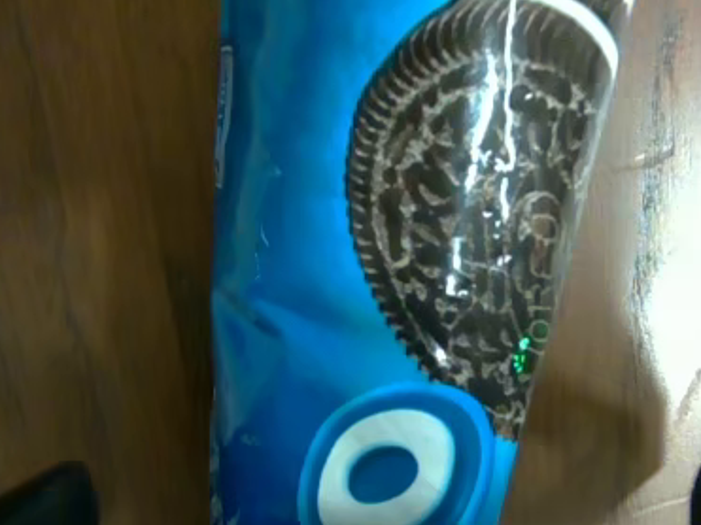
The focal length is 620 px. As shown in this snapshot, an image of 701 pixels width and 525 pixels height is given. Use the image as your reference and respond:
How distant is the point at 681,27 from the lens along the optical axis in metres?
0.085

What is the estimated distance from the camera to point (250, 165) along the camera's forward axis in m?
0.057

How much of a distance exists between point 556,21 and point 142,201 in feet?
0.229

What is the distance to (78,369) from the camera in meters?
0.106

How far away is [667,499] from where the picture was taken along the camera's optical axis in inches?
4.02

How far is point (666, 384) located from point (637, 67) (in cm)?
5.1

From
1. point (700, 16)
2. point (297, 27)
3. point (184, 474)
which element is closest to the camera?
point (297, 27)

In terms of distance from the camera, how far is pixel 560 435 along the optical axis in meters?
0.101

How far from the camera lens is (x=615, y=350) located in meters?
0.097

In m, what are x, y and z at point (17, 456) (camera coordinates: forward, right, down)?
(0.111, -0.059, 0.035)

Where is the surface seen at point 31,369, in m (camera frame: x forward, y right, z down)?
(0.107, -0.054, 0.018)

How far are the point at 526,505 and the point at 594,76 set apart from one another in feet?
0.259

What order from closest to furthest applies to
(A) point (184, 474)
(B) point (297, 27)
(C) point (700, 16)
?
1. (B) point (297, 27)
2. (C) point (700, 16)
3. (A) point (184, 474)

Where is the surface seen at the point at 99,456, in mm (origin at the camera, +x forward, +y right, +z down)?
(110, -44, 34)

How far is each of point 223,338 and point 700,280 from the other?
0.074 metres

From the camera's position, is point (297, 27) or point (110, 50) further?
point (110, 50)

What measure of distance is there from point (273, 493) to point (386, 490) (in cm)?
1.2

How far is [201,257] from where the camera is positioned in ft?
0.327

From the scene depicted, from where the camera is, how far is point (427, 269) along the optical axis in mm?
54

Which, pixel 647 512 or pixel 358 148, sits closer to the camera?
pixel 358 148

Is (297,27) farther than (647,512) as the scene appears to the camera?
No

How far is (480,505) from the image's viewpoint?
61 millimetres

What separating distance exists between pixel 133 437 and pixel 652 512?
0.303 feet
